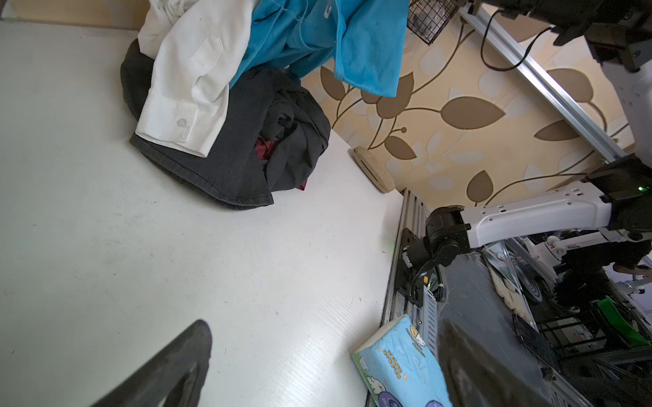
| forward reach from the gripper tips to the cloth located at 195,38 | 30.0 cm |
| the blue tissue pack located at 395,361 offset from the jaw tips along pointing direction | 11.2 cm |
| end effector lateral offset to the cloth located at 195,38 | Left 16.7 cm |
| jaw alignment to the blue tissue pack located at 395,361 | Right 9.1 cm, then down 21.1 cm |
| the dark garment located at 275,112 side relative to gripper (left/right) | Left |
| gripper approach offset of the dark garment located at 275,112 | 35.5 cm |
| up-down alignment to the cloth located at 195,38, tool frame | Up 13.4 cm |
